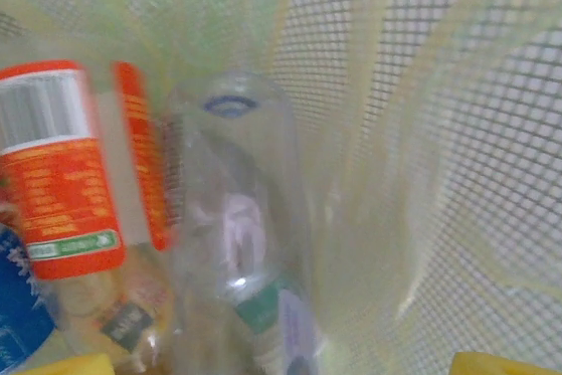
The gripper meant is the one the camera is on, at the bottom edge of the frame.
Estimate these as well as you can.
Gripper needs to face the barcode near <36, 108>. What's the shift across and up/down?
Left: 3.3 in / up: 1.9 in.
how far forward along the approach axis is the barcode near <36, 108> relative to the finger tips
2.8 in.
